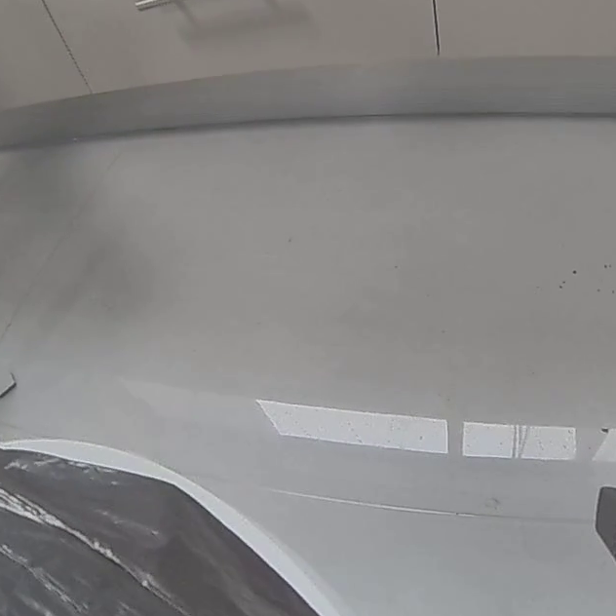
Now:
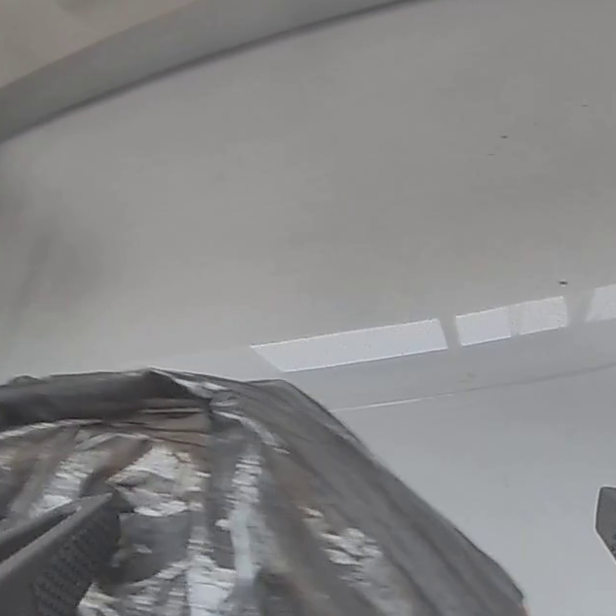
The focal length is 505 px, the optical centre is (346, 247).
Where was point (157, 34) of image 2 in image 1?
[261, 85]
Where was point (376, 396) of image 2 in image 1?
[386, 494]
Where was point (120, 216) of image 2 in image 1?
[182, 248]
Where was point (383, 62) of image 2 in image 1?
[470, 169]
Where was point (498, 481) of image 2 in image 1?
[493, 606]
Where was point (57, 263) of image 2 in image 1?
[108, 274]
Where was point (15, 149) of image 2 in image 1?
[94, 152]
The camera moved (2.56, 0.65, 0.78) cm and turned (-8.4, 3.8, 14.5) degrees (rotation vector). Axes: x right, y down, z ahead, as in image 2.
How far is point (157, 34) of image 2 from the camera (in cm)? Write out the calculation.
Same point in image 1: (261, 85)
Lens distortion: too large to triangulate
Depth ≈ 58.4 cm
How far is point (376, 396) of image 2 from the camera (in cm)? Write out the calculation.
Same point in image 1: (386, 494)
Lens distortion: too large to triangulate
Depth ≈ 35.4 cm
